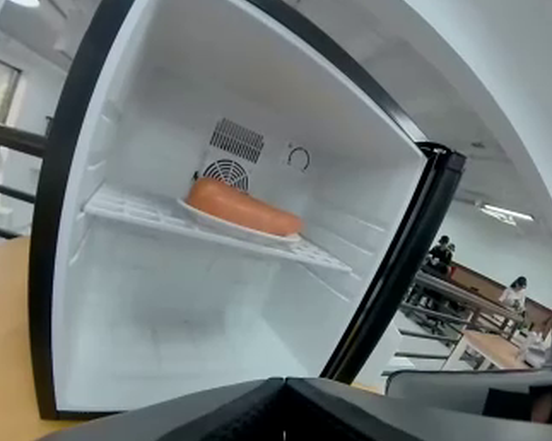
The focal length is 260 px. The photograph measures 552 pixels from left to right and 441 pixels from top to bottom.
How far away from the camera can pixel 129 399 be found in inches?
9.22

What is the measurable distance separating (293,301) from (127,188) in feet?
1.151

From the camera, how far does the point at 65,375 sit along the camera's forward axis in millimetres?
196

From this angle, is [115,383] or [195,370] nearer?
[115,383]

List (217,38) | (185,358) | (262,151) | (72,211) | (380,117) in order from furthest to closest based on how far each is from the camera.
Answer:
(262,151)
(185,358)
(380,117)
(217,38)
(72,211)

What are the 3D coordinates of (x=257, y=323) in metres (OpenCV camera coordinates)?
(-0.040, 0.213, 0.504)

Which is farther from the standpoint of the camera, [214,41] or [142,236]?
[142,236]

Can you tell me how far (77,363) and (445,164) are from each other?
55.2 centimetres

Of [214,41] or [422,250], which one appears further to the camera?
[422,250]

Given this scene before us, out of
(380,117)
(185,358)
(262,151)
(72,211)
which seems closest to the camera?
(72,211)

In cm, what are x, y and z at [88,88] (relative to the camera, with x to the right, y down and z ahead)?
(-12.7, -9.4, 14.8)

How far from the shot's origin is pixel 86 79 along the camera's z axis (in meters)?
0.145

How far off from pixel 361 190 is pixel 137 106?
1.200 ft

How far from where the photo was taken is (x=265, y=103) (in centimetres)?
39.6

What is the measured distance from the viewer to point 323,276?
1.425 ft

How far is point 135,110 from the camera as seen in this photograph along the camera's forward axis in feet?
1.101

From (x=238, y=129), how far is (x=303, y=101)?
0.433ft

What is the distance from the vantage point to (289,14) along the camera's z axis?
19.4 centimetres

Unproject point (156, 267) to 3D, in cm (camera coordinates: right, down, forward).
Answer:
(-20.2, 7.6, 40.8)

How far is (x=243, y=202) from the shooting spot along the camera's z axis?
0.306m

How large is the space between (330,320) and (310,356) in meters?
0.080

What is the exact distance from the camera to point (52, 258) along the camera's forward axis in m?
0.163

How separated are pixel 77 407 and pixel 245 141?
1.439 feet
